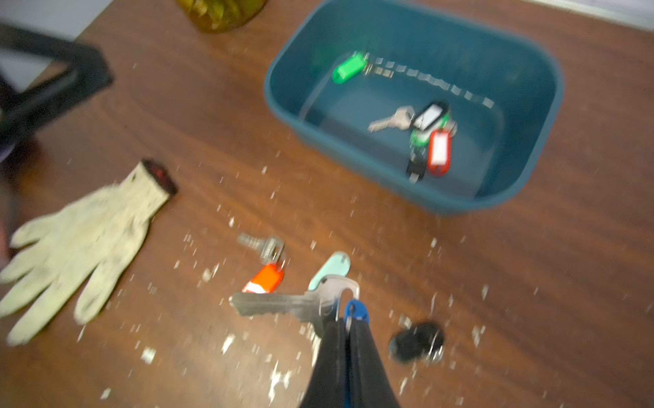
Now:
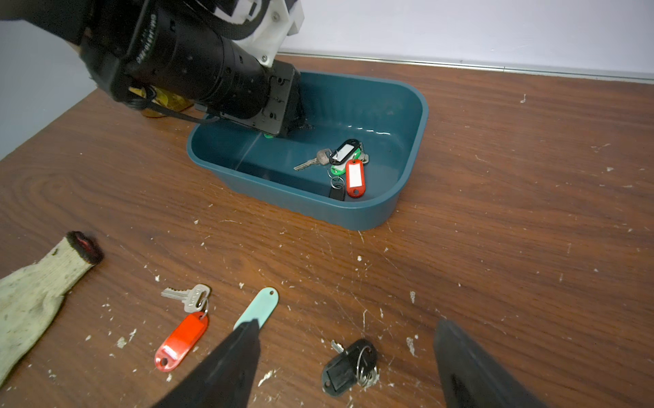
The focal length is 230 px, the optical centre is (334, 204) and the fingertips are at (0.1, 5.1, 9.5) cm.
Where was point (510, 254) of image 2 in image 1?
[599, 271]
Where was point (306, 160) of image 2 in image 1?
[381, 117]
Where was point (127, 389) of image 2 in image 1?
[217, 316]
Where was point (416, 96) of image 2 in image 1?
[549, 69]
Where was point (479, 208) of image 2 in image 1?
[576, 213]
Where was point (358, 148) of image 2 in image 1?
[446, 113]
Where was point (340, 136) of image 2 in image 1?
[425, 92]
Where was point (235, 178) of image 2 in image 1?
[309, 133]
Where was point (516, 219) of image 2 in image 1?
[617, 235]
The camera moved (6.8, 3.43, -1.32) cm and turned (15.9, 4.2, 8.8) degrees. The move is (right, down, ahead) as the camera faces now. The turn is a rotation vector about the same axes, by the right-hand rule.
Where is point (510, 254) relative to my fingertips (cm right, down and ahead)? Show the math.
In image 1: (599, 271)
Lens distortion: small
Corrected for the turn = (599, 271) rotated by (-15.9, -4.2, -8.8) degrees = (597, 295)
Shift in x = 597 - 510 = 87 px
Pixels from centre = 597 - 334 = 263 px
Depth = (focal length * move right - pixels from centre * move ahead) / shift = (230 * 6.8 - 263 * (-1.32)) / 87 = (1564 - (-347.16)) / 87 = 1911.16 / 87 = 22.0 cm
Right of the camera ~ 16.8 cm
Down from the camera ~ 4.5 cm
Offset = (right, down, depth) - fingertips = (16.8, 4.5, 22.0) - (0.1, 5.1, 9.5) = (16.7, -0.6, 12.5) cm
Between the fingers? no
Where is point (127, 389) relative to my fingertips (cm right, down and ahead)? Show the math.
In image 1: (217, 316)
Lens distortion: small
Corrected for the turn = (217, 316) rotated by (-15.9, -4.2, -8.8) degrees = (195, 443)
Shift in x = 195 - 127 = 68 px
Pixels from centre = 195 - 334 = -139 px
Depth = (focal length * move right - pixels from centre * move ahead) / shift = (230 * 6.8 - (-139) * (-1.32)) / 68 = (1564 - 183.48) / 68 = 1380.52 / 68 = 20.3 cm
Right of the camera ~ -18.4 cm
Down from the camera ~ 15.3 cm
Offset = (right, down, depth) - fingertips = (-18.4, 15.3, 20.3) - (0.1, 5.1, 9.5) = (-18.5, 10.2, 10.8) cm
Between the fingers? no
